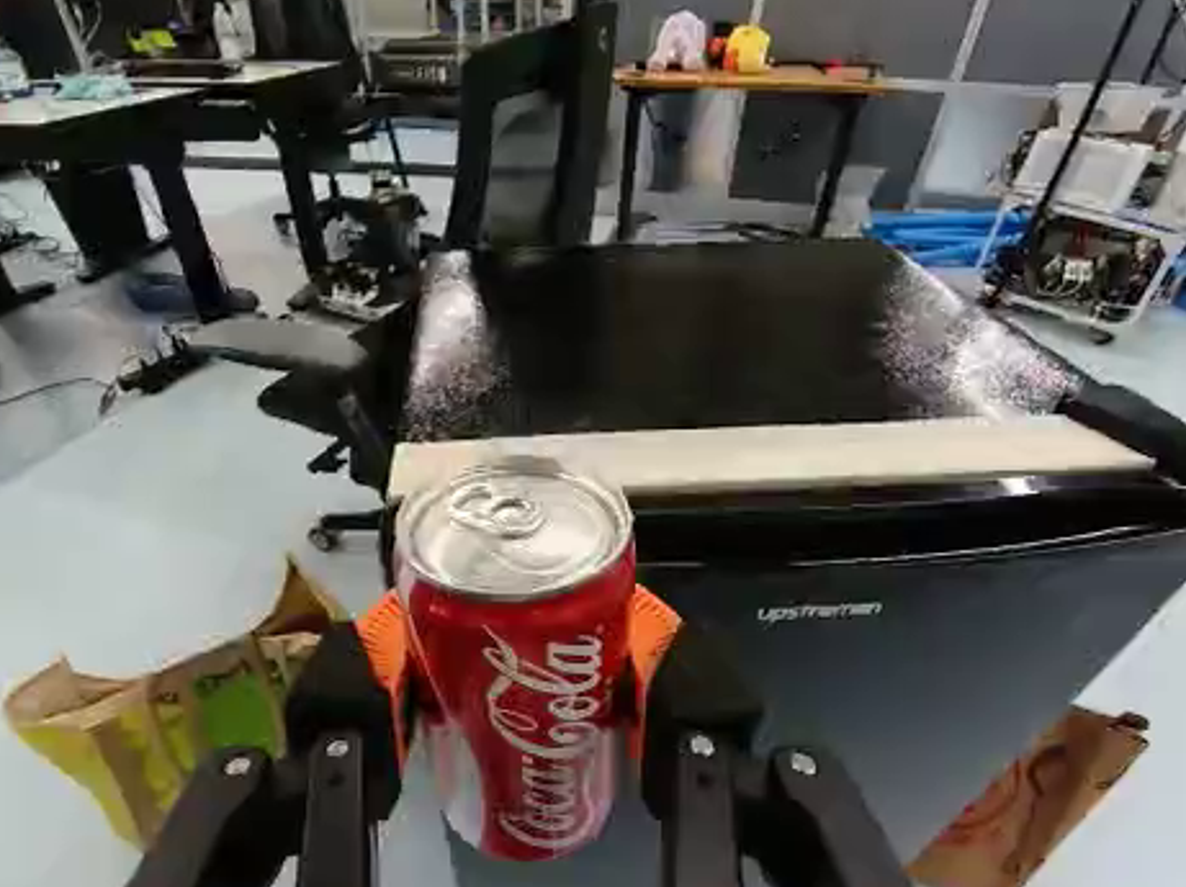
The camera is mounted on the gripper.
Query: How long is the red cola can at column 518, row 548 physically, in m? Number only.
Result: 0.114
